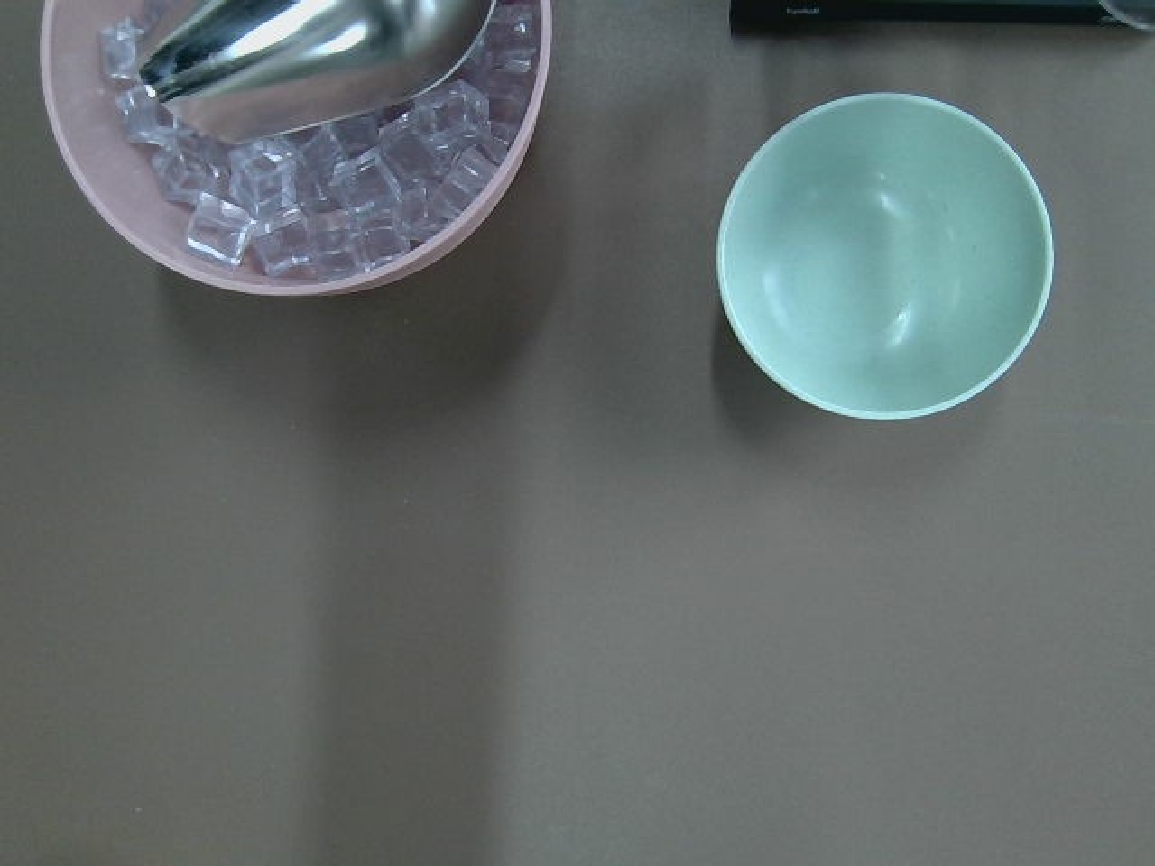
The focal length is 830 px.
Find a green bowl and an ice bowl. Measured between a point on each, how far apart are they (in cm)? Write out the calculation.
Green bowl: at (888, 253), depth ≈ 39.2 cm
Ice bowl: at (110, 170), depth ≈ 34.5 cm
Difference across the image ≈ 34.0 cm
Depth difference = 39.2 − 34.5 = 4.7 cm
Straight-line distance = √(difference across the image² + depth difference²) = √(34.0² + 4.7²) = 34.3 cm
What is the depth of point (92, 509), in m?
0.42
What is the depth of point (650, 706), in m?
0.40
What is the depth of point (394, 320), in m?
0.41
